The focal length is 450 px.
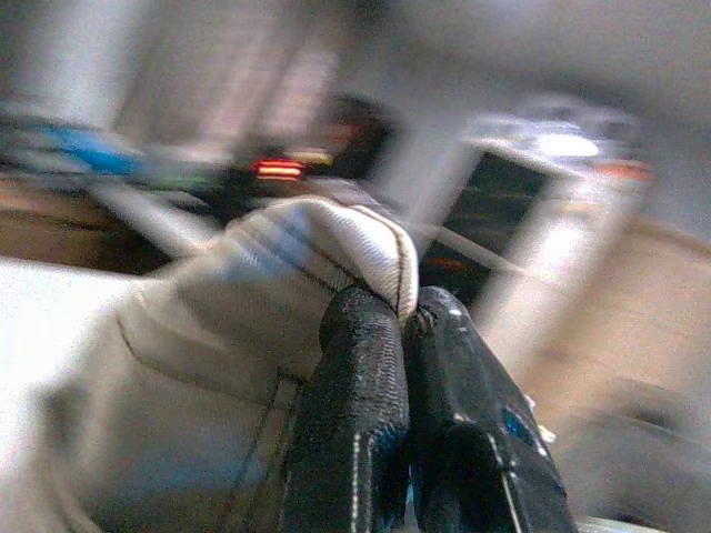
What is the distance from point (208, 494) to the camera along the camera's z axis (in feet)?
0.332

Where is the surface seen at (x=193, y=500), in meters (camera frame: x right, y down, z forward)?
(-0.038, 0.055, 0.102)

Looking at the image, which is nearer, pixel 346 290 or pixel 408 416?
pixel 408 416

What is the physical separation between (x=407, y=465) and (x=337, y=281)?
4.6cm

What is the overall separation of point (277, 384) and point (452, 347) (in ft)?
0.164

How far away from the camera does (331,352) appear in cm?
7.1

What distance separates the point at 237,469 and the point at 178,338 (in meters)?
0.034

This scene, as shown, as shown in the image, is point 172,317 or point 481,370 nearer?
point 481,370

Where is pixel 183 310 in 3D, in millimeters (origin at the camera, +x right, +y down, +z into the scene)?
(-44, 12, 112)

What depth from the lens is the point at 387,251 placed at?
90mm

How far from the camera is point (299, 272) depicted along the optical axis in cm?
10.3

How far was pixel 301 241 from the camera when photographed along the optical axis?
4.07 inches

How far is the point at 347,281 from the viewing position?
0.323 ft

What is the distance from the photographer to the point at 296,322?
10.4cm

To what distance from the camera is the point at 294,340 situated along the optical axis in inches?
4.10

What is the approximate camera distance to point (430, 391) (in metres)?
0.065

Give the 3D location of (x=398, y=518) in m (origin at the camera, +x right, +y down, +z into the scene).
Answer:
(0.006, 0.036, 0.062)

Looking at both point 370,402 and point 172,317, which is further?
point 172,317
